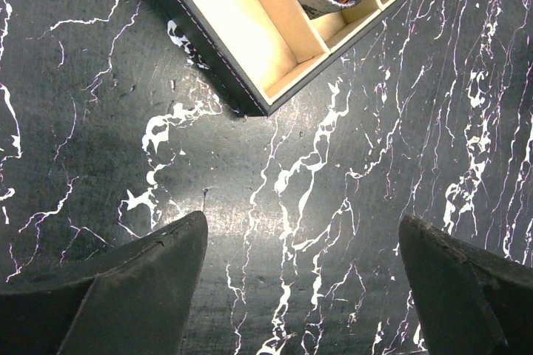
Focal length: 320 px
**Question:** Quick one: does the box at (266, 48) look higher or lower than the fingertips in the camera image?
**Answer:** higher

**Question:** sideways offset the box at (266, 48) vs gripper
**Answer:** left: 3.0 centimetres

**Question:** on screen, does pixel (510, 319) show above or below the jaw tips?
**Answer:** below

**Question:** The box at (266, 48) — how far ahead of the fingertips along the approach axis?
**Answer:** 15.6 centimetres

